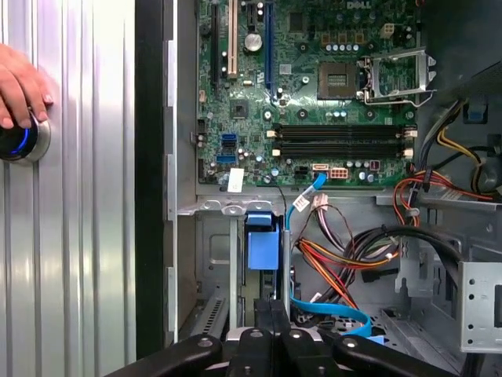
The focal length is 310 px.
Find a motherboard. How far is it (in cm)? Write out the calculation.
Pixel: (306, 93)
Endpoints: (198, 93), (415, 93)
Apparent span = 415 - 198 = 217 px
Actual span ~ 23.6 cm
Distance = focal length * actual span / apparent span = 310 * 23.6 / 217 = 33.7 cm
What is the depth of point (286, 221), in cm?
30.2
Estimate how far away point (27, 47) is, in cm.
38.7
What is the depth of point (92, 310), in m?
0.392
